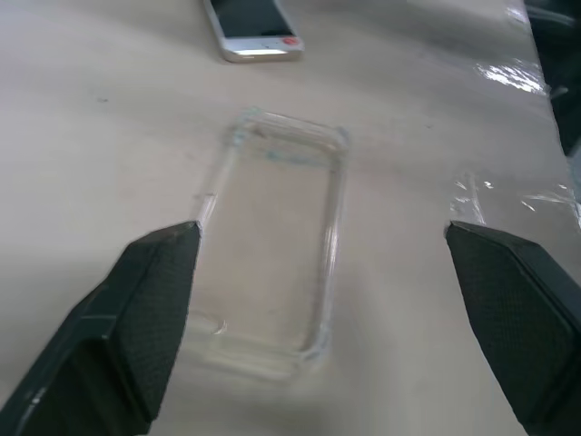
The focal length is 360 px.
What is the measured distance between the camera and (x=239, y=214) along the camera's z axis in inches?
6.32

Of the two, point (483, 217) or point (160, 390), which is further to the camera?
point (483, 217)

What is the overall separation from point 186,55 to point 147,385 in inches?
8.25

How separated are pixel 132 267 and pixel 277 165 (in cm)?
12.2

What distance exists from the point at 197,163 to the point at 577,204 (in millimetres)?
204

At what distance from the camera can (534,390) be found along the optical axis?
0.212ft

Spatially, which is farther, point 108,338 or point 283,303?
point 283,303

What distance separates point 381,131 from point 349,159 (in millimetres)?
34

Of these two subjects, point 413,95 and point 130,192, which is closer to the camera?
point 130,192

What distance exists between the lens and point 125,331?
58 millimetres

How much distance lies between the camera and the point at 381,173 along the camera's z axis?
0.189 meters

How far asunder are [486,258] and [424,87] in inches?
7.65

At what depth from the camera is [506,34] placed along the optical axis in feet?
0.979

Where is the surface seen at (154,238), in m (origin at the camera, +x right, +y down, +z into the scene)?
(-0.030, 0.004, 0.079)

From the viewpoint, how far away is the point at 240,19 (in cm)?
23.9

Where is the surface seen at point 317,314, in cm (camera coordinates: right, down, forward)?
(1.0, 3.6, 13.6)

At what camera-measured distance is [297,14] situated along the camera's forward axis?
0.861ft

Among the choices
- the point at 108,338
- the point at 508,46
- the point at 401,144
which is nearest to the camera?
the point at 108,338

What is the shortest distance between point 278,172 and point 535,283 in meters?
0.130

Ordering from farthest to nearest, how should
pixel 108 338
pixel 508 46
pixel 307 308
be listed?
pixel 508 46 > pixel 307 308 > pixel 108 338

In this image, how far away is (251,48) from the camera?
22.4cm

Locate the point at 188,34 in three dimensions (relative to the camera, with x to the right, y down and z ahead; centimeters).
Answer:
(-6.7, -12.0, 23.2)

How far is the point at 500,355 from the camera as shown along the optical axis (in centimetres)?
7.4
